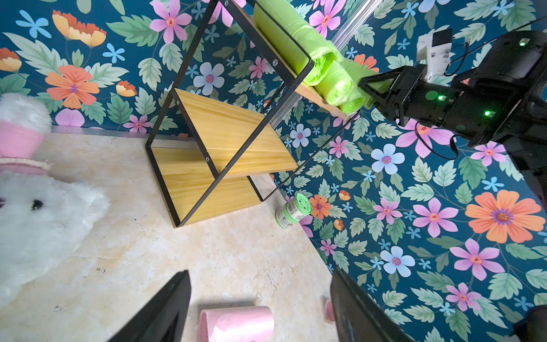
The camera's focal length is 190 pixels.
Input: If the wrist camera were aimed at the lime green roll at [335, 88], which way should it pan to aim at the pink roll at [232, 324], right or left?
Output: Left
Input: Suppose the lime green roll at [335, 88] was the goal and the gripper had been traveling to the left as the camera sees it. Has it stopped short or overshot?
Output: Overshot
